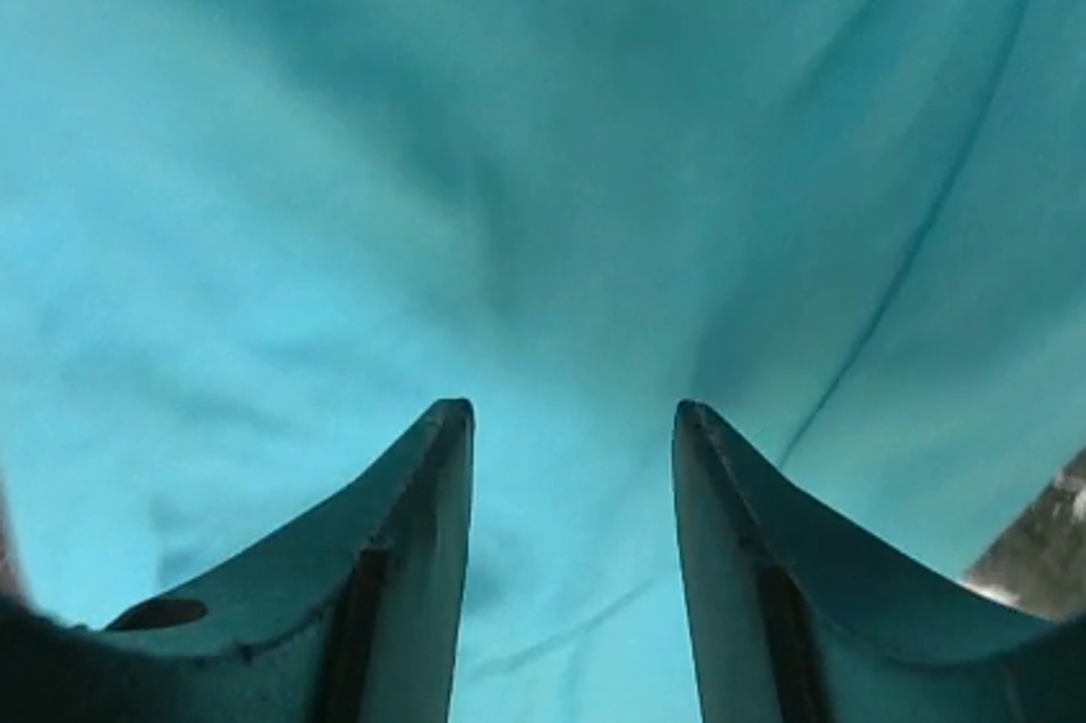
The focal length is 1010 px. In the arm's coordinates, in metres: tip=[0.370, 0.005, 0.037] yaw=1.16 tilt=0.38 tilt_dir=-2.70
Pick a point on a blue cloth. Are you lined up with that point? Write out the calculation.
Blue cloth: at (832, 55)
Going straight down, the gripper lands at: (612, 331)
Offset right in the image ≈ 0.029 m
Offset up in the image ≈ 0.051 m
Image right, in the arm's axes = (cos(yaw), sin(yaw)) = (cos(1.16), sin(1.16)) = (0.399, 0.917)
Image up, in the arm's axes = (-sin(yaw), cos(yaw)) = (-0.917, 0.399)
Move = offset right · image right + offset up · image up = 0.029 · (0.399, 0.917) + 0.051 · (-0.917, 0.399) = (-0.035, 0.047) m
Target = tip + move = (0.370, 0.005) + (-0.035, 0.047) = (0.335, 0.052) m
Length of the move = √((-0.035)² + 0.047²) = 0.059 m
Lined up (within 0.02 m)? 0.059 ≥ 0.02, so no
